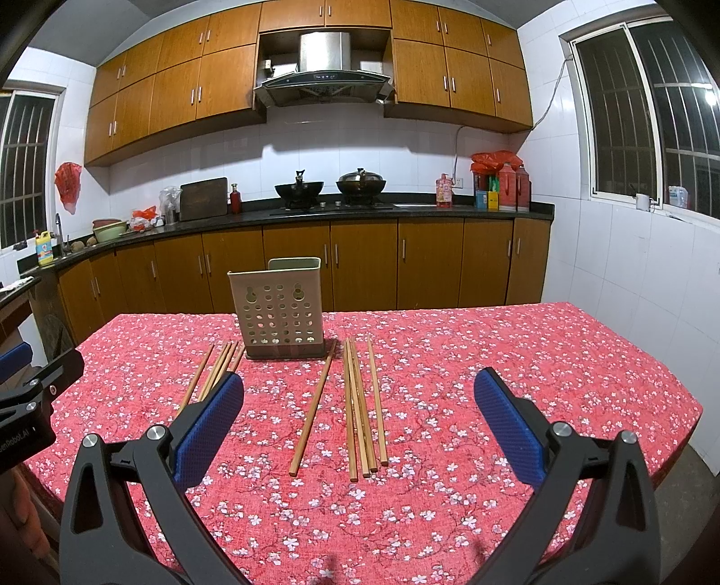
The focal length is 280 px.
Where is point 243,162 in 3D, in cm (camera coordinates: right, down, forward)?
(-87.3, -97.0, 179.0)

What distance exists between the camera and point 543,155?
1535 millimetres

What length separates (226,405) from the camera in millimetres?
92

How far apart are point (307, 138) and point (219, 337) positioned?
1.80 meters

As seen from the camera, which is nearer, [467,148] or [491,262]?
[491,262]

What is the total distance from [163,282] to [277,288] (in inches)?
61.54

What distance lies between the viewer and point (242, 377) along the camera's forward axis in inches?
14.17

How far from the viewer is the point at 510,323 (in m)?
0.51

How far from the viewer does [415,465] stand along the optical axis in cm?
22.9

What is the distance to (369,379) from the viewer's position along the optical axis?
36.6 cm

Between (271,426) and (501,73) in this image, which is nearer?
(271,426)

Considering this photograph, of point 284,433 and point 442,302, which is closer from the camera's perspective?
point 284,433

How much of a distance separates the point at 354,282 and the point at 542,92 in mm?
2011

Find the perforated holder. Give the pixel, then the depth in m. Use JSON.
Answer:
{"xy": [281, 314], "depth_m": 0.390}

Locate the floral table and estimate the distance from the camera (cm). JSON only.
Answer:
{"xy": [518, 351], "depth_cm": 40.9}

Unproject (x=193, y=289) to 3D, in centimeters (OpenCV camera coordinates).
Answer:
(-102.2, -1.9, 148.9)

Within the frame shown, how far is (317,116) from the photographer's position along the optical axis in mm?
1743

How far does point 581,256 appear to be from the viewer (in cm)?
135.0

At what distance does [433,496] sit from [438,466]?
0.04m
